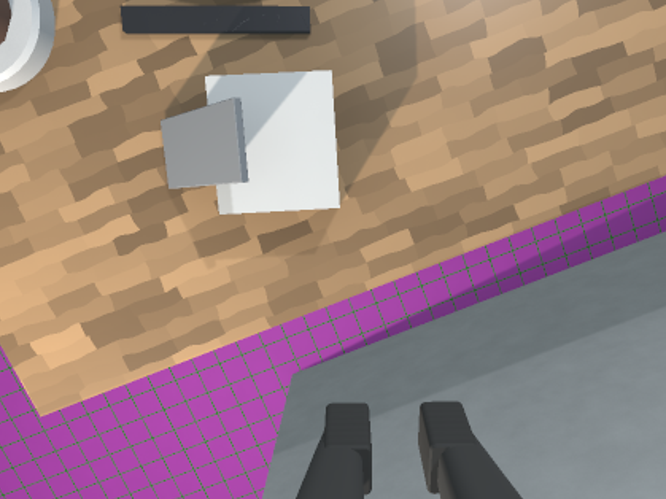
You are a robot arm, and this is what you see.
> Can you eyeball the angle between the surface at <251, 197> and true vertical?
90°
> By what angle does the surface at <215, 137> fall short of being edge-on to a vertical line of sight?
41°
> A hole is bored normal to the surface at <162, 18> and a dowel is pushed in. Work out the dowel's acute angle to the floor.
90°
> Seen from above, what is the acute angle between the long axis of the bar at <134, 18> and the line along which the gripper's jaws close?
0°
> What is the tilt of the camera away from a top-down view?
7°
